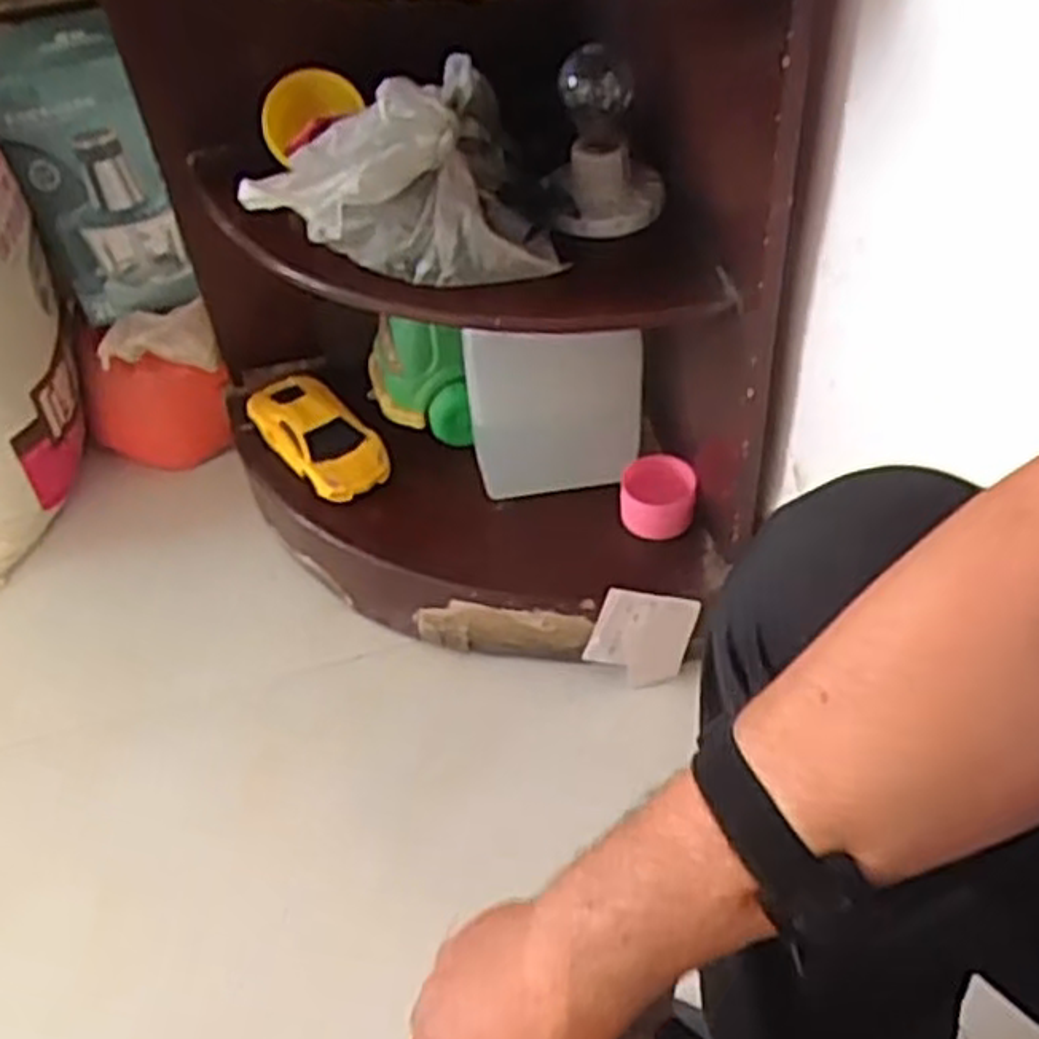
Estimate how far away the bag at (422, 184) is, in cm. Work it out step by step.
Edge pixels: (240, 205), (496, 98)
True size ≈ 20.9 cm
Size in pixels = √((496 - 240)² + (205 - 98)²) = 277 px
Focal length ≈ 1050 px
Distance = focal length · true size / size in pixels = 1050 · 20.9 / 277 = 79.2 cm
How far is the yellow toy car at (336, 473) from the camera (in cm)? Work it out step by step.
Edge pixels: (264, 386), (373, 489)
True size ≈ 15.0 cm
Size in pixels = √((373 - 264)² + (489 - 386)²) = 150 px
Distance = focal length · true size / size in pixels = 1050 · 15.0 / 150 = 105.0 cm
